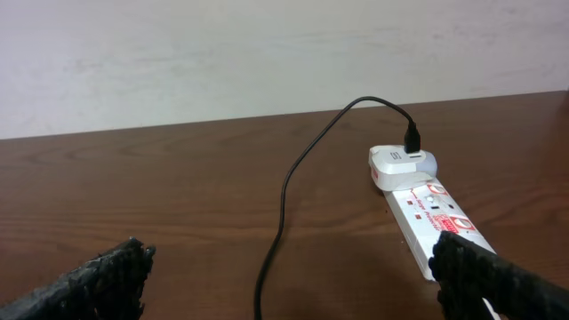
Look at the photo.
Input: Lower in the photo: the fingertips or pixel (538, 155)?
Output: the fingertips
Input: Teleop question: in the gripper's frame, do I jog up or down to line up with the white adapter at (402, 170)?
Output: down
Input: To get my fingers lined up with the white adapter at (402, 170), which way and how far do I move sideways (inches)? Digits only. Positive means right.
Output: 5.3
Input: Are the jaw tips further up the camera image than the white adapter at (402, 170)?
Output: no
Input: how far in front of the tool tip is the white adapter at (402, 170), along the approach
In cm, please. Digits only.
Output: 21.8
